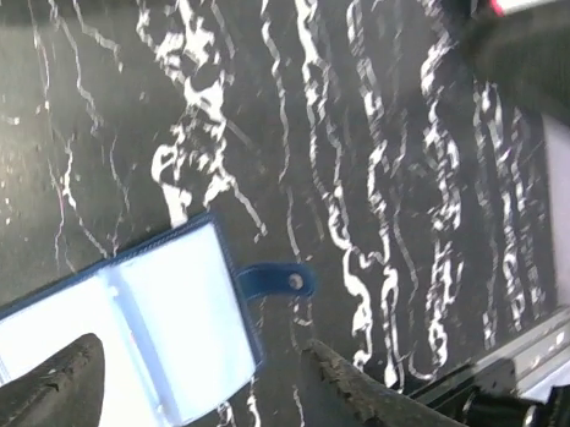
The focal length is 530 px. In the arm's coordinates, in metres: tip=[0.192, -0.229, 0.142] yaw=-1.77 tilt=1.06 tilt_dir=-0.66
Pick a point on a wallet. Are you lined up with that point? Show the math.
Wallet: at (158, 300)
Going straight down, the gripper lands at: (44, 328)
Offset right in the image ≈ 0.058 m
Offset up in the image ≈ 0.013 m
Image right, in the arm's axes = (cos(yaw), sin(yaw)) = (cos(-1.77), sin(-1.77)) = (-0.198, -0.980)
Image up, in the arm's axes = (-sin(yaw), cos(yaw)) = (0.980, -0.198)
Move = offset right × image right + offset up × image up = 0.058 × (-0.198, -0.980) + 0.013 × (0.980, -0.198) = (0.001, -0.059) m
New position = tip + move = (0.192, -0.229) + (0.001, -0.059) = (0.193, -0.288) m
Length of the move = √(0.001² + (-0.059)²) = 0.059 m
Lined up (within 0.02 m)? 0.059 ≥ 0.02, so no
